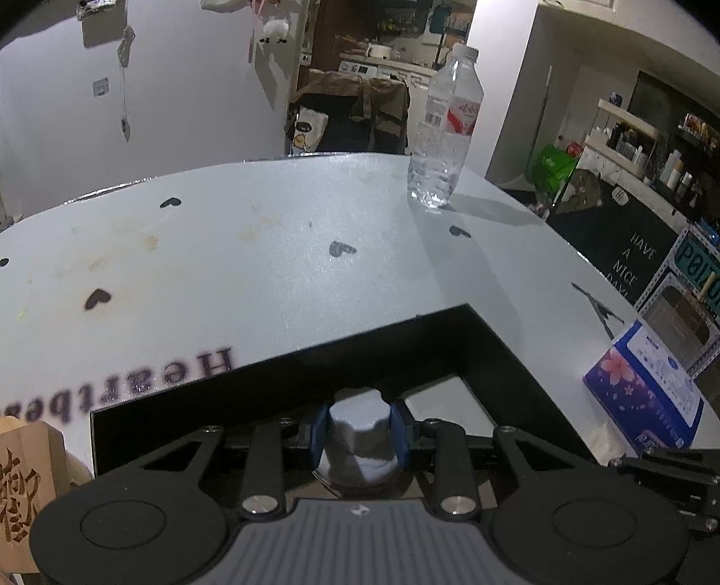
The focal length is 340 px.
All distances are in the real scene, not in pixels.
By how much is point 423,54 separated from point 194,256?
2.90 m

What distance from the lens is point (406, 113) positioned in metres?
1.06

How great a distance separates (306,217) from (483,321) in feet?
0.78

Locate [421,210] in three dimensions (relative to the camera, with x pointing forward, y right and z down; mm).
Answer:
(394, 76, -145)

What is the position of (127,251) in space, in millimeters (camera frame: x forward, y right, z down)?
(264, -225, -74)

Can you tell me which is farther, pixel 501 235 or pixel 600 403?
pixel 501 235

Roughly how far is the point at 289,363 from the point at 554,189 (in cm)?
180.9

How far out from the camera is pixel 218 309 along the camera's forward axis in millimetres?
235

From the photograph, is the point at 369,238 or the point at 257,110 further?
the point at 257,110

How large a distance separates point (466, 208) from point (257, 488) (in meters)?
0.45

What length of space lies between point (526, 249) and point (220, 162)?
1.03 metres

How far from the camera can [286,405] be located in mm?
161

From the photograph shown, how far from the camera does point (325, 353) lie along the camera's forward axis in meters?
0.15

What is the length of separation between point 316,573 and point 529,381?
0.14 metres

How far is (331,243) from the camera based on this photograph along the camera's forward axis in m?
0.31

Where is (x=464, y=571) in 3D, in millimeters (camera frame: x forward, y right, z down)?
(42, 17, 39)

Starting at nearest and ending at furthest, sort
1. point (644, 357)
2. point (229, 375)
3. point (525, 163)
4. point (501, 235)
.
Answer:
point (229, 375) < point (644, 357) < point (501, 235) < point (525, 163)

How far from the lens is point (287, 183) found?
39.1cm

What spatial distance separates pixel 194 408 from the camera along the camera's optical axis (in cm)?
12.7

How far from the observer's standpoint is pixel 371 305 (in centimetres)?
26.2

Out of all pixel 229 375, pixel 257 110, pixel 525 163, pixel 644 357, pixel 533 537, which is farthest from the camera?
pixel 525 163

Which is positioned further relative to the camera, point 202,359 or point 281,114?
point 281,114

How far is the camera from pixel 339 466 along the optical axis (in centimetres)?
13.9
